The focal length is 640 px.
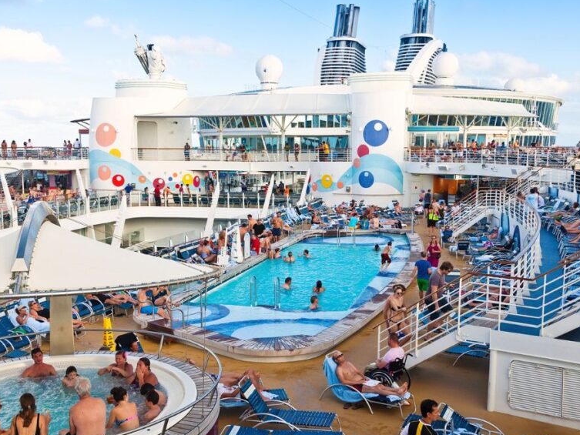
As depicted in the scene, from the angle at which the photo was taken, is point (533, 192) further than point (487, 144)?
No

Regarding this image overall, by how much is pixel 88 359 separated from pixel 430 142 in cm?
2555

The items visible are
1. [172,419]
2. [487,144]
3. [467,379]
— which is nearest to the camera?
[172,419]

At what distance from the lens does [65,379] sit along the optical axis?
21.0 feet

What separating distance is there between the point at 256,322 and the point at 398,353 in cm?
414

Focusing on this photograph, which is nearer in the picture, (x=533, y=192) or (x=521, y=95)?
(x=533, y=192)

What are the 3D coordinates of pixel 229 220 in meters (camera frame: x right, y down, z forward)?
(-2.50, 0.13, 26.66)

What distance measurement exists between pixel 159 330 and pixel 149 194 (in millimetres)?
16949

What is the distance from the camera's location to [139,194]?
26858 millimetres

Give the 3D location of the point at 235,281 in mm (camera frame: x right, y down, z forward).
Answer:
(-1240, 1450, 14511)

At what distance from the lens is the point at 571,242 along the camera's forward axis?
11.5 meters

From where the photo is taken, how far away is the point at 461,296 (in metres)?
7.67

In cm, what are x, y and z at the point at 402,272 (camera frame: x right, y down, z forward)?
(258, 126, 1467)

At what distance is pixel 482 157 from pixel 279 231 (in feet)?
32.6

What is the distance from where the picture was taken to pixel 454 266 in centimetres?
1527

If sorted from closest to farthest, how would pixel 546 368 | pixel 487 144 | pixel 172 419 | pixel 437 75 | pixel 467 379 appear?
1. pixel 172 419
2. pixel 546 368
3. pixel 467 379
4. pixel 487 144
5. pixel 437 75

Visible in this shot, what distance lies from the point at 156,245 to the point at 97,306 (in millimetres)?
5397

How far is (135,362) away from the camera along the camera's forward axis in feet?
24.5

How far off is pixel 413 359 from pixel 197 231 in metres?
19.0

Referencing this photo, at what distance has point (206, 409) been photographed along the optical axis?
19.7 ft

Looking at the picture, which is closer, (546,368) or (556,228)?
(546,368)

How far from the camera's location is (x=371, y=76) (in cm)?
2798

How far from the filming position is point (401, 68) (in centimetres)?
6841
